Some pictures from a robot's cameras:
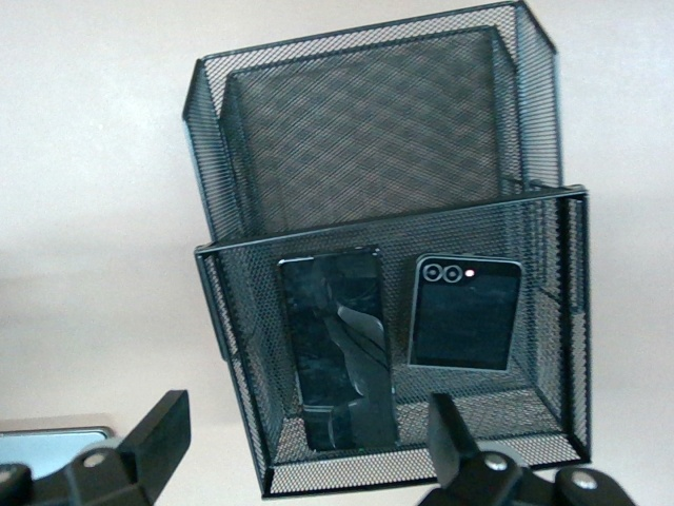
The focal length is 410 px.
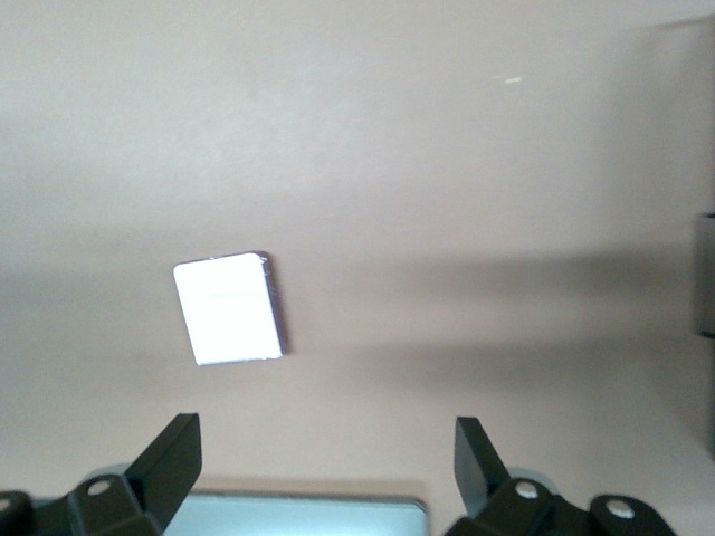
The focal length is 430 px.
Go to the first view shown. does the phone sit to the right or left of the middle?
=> right
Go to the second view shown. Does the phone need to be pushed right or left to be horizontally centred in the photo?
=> right
